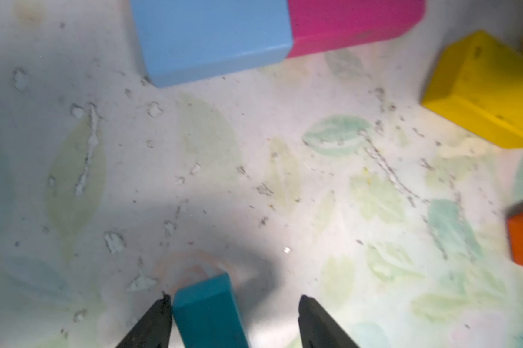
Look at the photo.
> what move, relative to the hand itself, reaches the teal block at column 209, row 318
0.5 inches left, 0.1 inches down, 0.3 inches back
